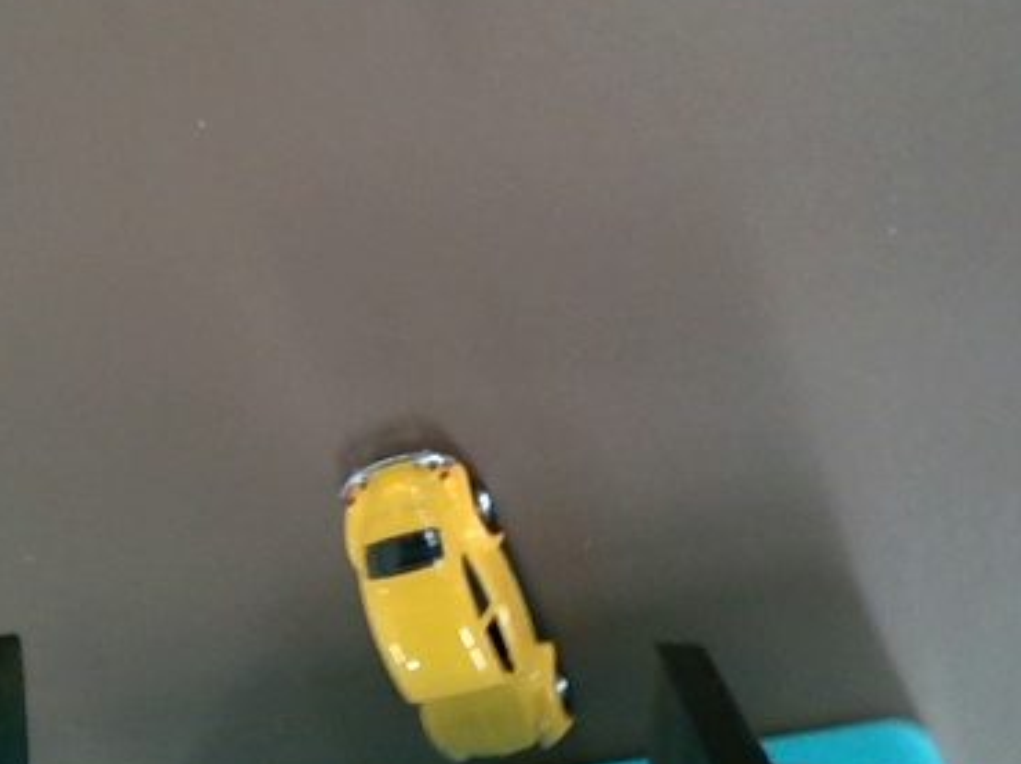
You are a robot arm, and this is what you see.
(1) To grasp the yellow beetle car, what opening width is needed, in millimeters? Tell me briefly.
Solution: 49 millimeters, roughly.
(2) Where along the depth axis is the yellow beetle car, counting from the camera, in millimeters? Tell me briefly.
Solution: 318 millimeters, roughly.
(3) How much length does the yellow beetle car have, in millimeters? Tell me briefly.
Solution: About 105 millimeters.
